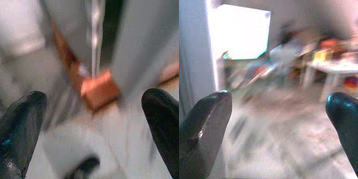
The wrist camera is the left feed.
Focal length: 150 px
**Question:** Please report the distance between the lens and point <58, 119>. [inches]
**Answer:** 29 inches.

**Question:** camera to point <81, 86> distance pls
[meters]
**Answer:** 0.64 meters.

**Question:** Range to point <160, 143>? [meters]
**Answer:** 0.08 meters.

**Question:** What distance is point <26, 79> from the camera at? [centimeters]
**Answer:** 83 centimeters.

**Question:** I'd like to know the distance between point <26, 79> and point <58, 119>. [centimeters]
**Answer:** 30 centimeters.

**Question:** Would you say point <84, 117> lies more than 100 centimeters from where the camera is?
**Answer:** No.

